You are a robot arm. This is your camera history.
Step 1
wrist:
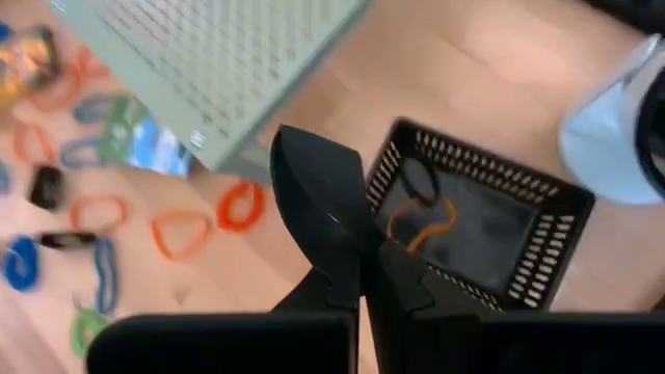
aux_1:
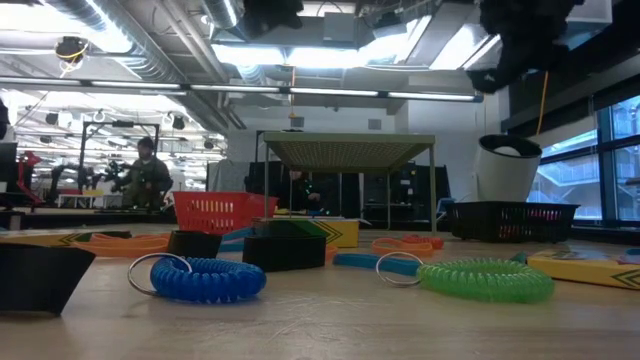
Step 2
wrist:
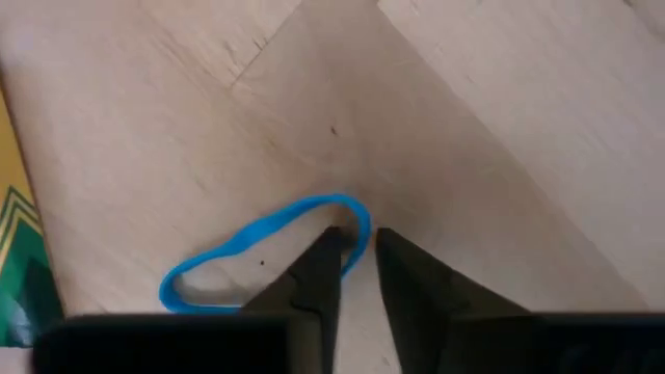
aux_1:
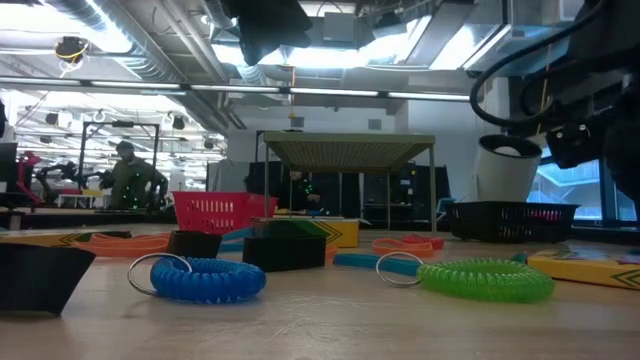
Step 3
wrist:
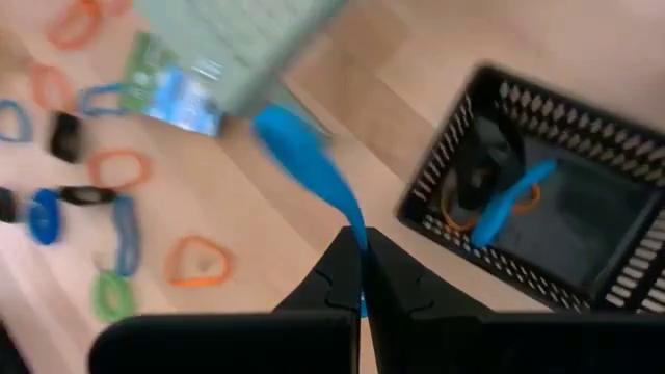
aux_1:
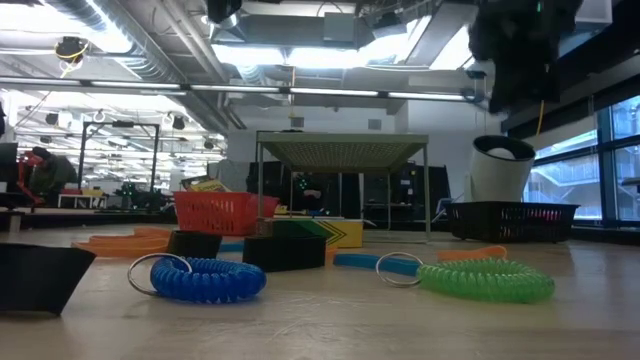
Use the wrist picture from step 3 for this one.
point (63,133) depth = 35.6 centimeters
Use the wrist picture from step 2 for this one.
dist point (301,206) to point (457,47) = 6.2 centimeters
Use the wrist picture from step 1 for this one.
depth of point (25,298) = 38.1 centimeters
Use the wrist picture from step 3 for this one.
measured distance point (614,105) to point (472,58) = 10.1 centimeters
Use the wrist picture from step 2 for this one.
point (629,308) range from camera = 10.2 centimeters
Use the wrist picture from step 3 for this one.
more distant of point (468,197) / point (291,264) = point (291,264)
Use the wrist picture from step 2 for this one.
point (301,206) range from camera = 10.2 centimeters
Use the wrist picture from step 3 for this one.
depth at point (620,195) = 22.5 centimeters
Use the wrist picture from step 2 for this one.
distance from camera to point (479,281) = 10.4 centimeters
